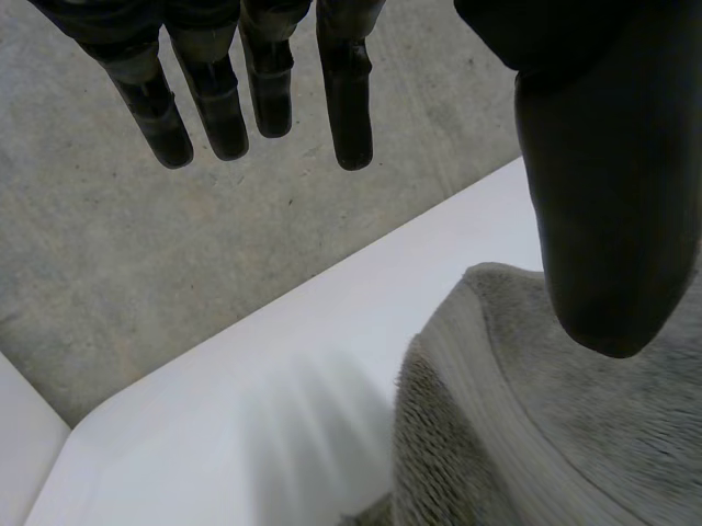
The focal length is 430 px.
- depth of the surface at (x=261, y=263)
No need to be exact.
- Estimated at 547 mm.
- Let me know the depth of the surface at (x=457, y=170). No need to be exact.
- I'd estimate 611 mm.
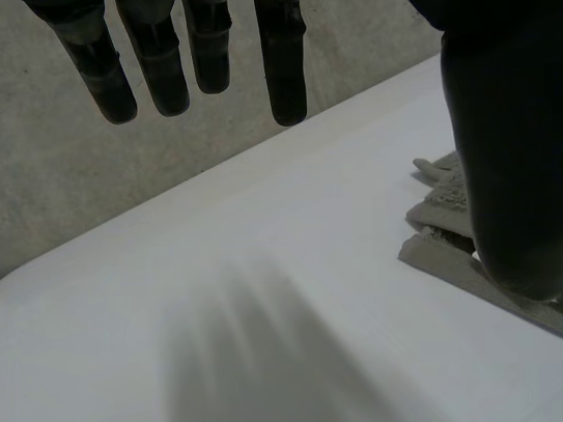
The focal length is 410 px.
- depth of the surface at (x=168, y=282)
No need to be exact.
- Estimated at 402 mm.
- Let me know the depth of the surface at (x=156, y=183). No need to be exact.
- I'd estimate 615 mm.
